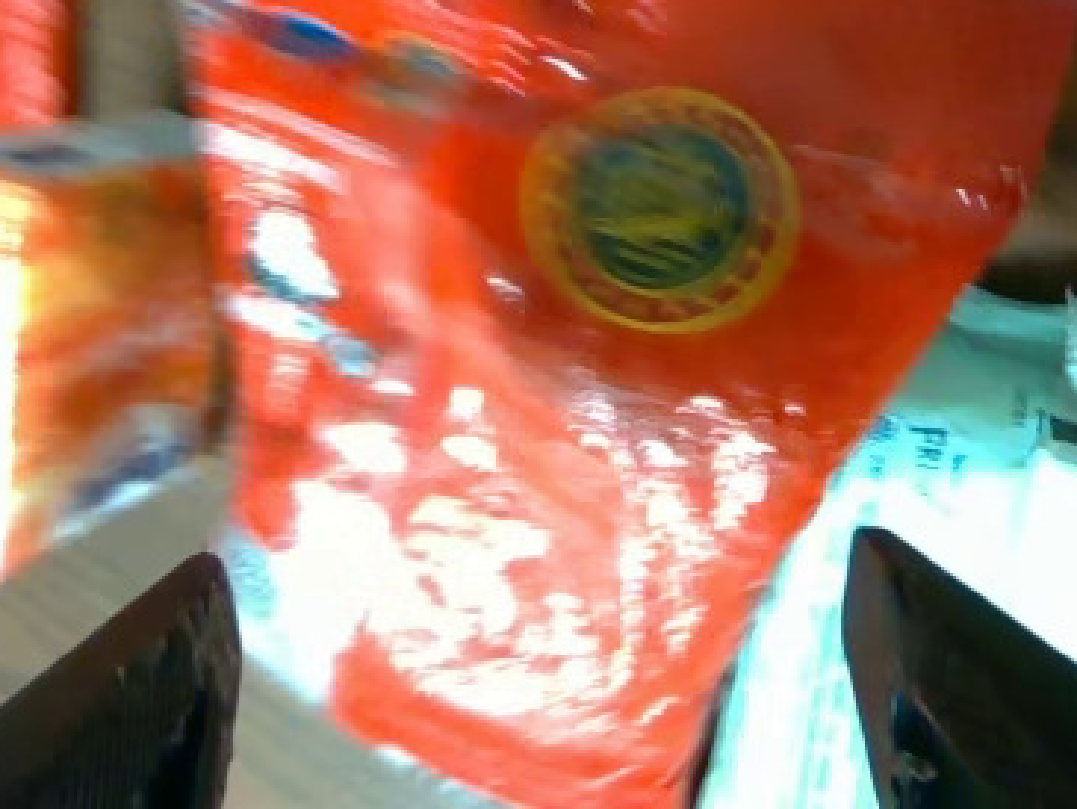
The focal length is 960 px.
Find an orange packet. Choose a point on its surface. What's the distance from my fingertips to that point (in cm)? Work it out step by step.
Where the fingertips would meet: at (514, 624), depth ≈ 9.5 cm
Orange packet: at (57, 405), depth ≈ 15.5 cm
Forward = object depth − fingertip depth = 15.5 − 9.5 = 6.0 cm
Right of the fingertips ≈ -7.4 cm
Down from the fingertips ≈ -1.3 cm
Straight-line distance = √(forward² + right² + down²) = √(6.0² + (-7.4)² + (-1.3)²) = 9.6 cm
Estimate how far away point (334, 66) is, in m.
0.124
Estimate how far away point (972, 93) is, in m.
0.099
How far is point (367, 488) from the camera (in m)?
0.139
